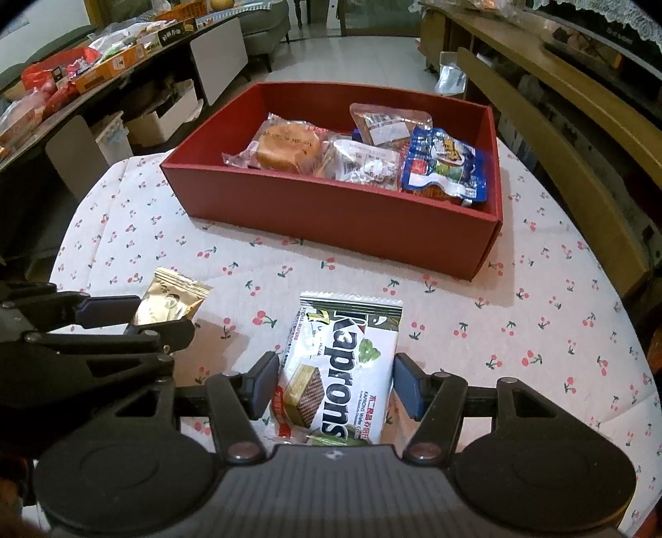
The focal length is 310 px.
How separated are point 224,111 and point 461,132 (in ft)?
0.872

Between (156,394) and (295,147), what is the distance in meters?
0.207

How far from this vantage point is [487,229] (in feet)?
0.587

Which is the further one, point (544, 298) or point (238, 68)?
point (238, 68)

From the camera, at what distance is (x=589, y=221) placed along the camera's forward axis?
0.245 metres

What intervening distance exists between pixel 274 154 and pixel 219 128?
128 millimetres

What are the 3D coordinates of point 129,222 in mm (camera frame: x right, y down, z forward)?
(-241, -76, 304)

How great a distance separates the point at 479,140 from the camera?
279 millimetres

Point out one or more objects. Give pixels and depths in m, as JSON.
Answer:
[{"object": "gold packet", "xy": [169, 304], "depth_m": 0.181}]

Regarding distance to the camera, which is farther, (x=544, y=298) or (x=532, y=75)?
(x=532, y=75)

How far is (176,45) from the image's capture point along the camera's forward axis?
60.4cm

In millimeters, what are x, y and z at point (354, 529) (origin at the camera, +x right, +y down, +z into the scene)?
(3, 37, 37)

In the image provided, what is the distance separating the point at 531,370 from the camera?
0.609 feet

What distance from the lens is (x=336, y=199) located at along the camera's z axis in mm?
208

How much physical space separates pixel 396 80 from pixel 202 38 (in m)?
0.858

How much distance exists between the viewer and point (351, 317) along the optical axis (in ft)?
0.493

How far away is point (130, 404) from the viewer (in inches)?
2.80

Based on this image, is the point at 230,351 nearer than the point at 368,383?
No
